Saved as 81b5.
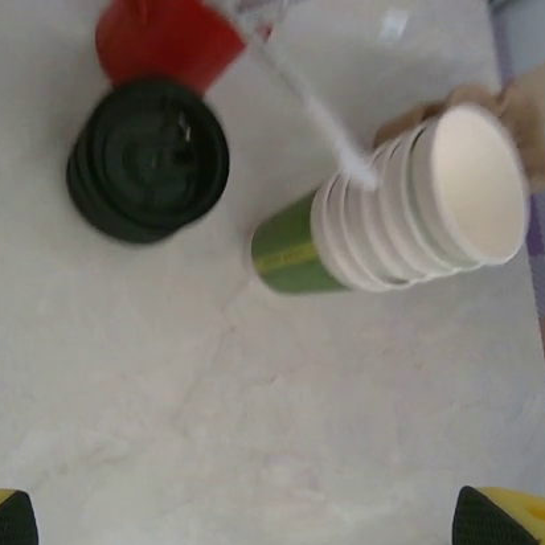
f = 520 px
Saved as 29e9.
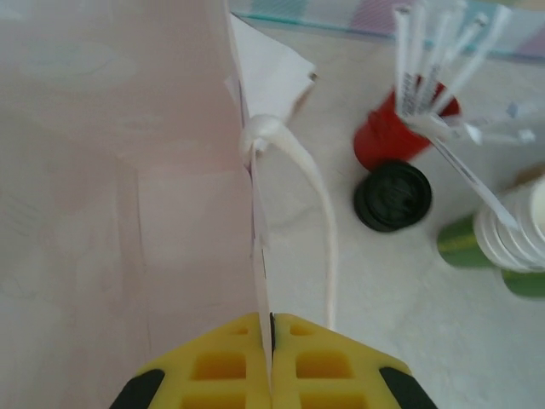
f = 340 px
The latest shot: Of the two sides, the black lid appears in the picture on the right.
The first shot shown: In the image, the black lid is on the left.
